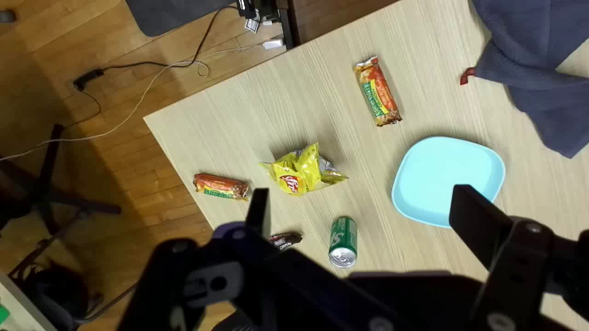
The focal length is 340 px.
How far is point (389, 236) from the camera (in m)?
0.747
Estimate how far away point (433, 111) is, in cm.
61.1
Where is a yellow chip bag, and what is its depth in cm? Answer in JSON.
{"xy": [301, 171], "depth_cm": 62.7}
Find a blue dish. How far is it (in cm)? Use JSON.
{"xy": [444, 162], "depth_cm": 64.7}
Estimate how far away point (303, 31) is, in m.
1.266
